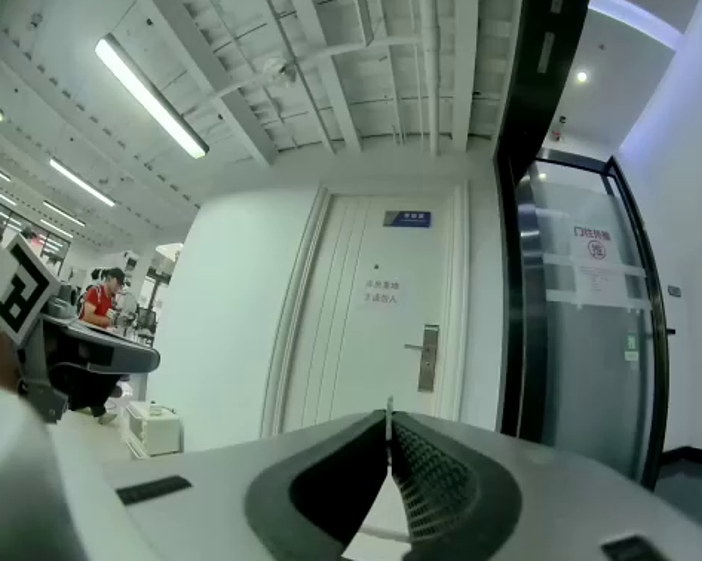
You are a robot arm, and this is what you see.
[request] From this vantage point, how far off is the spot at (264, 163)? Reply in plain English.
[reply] The camera sees the spot at (264, 163) at a depth of 210.3 cm.
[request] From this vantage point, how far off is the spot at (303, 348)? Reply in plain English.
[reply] The camera sees the spot at (303, 348) at a depth of 126.3 cm.
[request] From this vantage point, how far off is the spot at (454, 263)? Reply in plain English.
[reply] The camera sees the spot at (454, 263) at a depth of 116.0 cm.
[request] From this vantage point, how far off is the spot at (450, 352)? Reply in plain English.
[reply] The camera sees the spot at (450, 352) at a depth of 97.6 cm.
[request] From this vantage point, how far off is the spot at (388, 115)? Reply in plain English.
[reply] The camera sees the spot at (388, 115) at a depth of 162.7 cm.
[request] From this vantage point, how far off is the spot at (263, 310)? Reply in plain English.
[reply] The camera sees the spot at (263, 310) at a depth of 139.3 cm.
